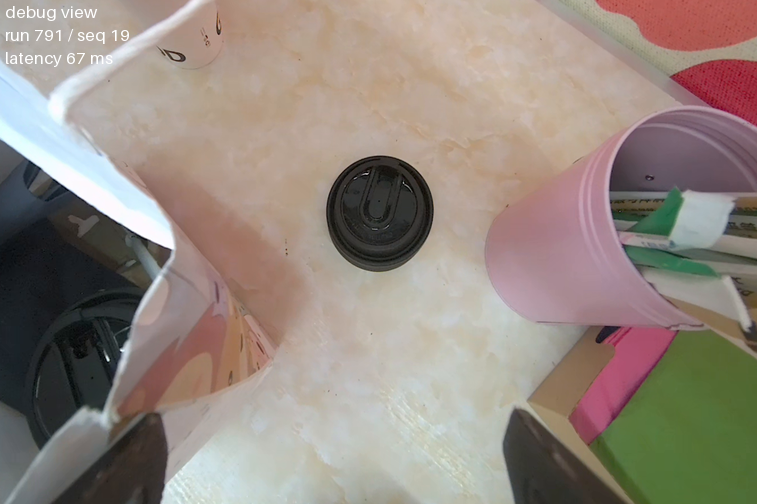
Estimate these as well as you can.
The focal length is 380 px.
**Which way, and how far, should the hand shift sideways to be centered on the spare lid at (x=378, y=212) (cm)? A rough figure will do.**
4 cm right.

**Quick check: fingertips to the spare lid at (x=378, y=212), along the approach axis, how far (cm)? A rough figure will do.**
21 cm.

